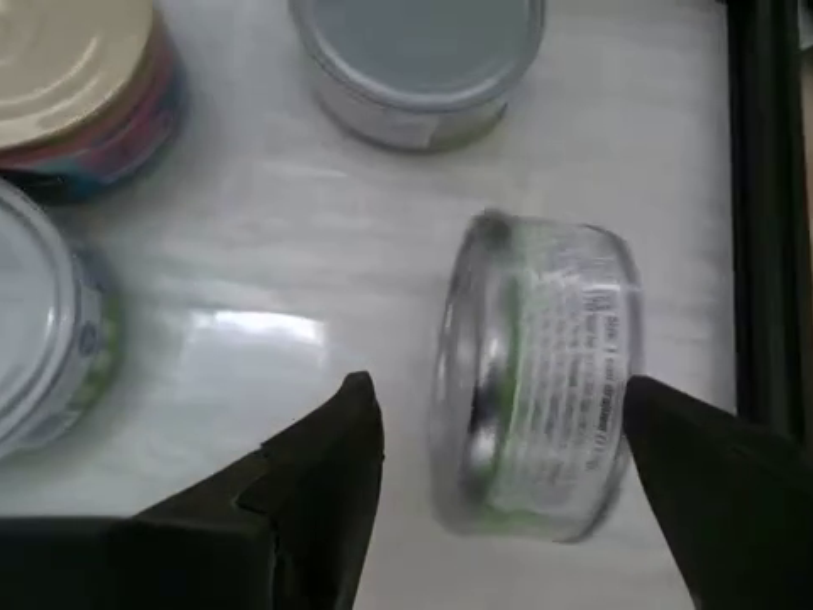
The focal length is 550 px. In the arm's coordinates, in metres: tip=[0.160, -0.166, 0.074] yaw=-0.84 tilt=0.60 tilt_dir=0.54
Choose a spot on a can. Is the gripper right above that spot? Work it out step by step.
Can: pixel (19, 327)
Where the gripper would land: (462, 413)
Gap right in the picture: about -0.124 m
Gap up in the picture: about 0.019 m
Picture right, in the arm's axes = (cos(yaw), sin(yaw)) = (cos(-0.84), sin(-0.84)) = (0.667, -0.745)
Picture up, in the arm's axes = (-sin(yaw), cos(yaw)) = (0.745, 0.667)
Move = gap right * picture right + gap up * picture up = -0.124 * (0.667, -0.745) + 0.019 * (0.745, 0.667) = (-0.069, 0.105) m
New position = tip + move = (0.160, -0.166) + (-0.069, 0.105) = (0.091, -0.061) m
Distance to move = sqrt((-0.069)^2 + 0.105^2) = 0.126 m
Lined up (within 0.02 m)? 0.126 >= 0.02, so no
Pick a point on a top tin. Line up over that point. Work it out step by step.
Top tin: pixel (53, 70)
Where the gripper would land: (462, 413)
Gap right in the picture: about -0.118 m
Gap up in the picture: about 0.087 m
Picture right, in the arm's axes = (cos(yaw), sin(yaw)) = (cos(-0.84), sin(-0.84)) = (0.667, -0.745)
Picture up, in the arm's axes = (-sin(yaw), cos(yaw)) = (0.745, 0.667)
Move = gap right * picture right + gap up * picture up = -0.118 * (0.667, -0.745) + 0.087 * (0.745, 0.667) = (-0.014, 0.146) m
New position = tip + move = (0.160, -0.166) + (-0.014, 0.146) = (0.146, -0.020) m
Distance to move = sqrt((-0.014)^2 + 0.146^2) = 0.147 m
Lined up before moving (within 0.02 m)? 0.147 >= 0.02, so no
